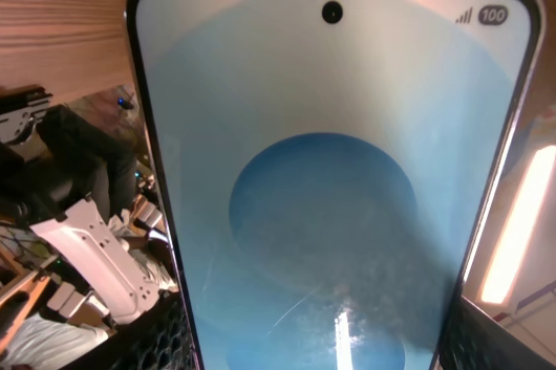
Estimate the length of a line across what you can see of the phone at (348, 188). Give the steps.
Actual size ≈ 7.1 cm
Edges: (159, 188), (492, 188)
Size in pixels = 492 - 159 = 333 px
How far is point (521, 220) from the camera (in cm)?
283.1
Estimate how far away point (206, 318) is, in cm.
9.1
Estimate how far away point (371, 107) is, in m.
0.07
